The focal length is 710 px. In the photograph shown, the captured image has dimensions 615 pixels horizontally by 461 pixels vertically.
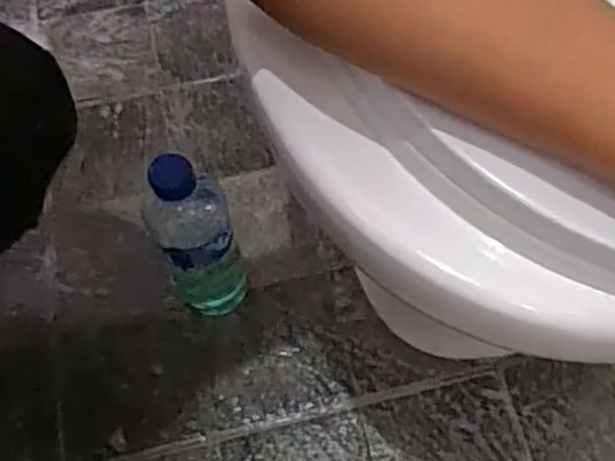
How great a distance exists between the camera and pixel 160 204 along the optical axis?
601mm

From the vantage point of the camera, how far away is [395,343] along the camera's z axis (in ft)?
2.23

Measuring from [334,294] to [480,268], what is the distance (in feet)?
1.36

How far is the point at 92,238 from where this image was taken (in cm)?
74.9

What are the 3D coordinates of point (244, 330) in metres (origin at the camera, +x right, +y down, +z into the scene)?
(-0.061, 0.098, 0.700)

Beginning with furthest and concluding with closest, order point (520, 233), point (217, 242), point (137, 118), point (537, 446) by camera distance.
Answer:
point (137, 118)
point (537, 446)
point (217, 242)
point (520, 233)

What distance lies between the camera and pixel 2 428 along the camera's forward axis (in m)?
0.65

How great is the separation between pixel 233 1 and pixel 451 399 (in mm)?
436

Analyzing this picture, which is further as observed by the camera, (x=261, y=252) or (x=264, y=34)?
(x=261, y=252)

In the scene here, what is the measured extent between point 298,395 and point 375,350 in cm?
8.5

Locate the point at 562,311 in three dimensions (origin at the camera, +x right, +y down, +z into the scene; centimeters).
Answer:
(10.6, 3.4, 28.8)

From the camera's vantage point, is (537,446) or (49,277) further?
(49,277)

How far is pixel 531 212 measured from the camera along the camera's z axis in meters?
0.28

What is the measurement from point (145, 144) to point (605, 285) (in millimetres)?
605

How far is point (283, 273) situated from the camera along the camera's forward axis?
28.61 inches

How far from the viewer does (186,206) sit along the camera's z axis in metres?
0.61

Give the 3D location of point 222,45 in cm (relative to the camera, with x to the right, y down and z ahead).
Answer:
(-10.2, -22.1, 85.7)

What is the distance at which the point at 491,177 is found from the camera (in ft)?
0.92

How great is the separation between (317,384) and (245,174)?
242 millimetres

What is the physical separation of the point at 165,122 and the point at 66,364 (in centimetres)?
28.5

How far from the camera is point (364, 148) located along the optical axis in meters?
0.32

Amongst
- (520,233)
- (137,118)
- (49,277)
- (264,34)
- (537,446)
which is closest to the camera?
(520,233)

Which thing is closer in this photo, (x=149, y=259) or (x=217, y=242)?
(x=217, y=242)
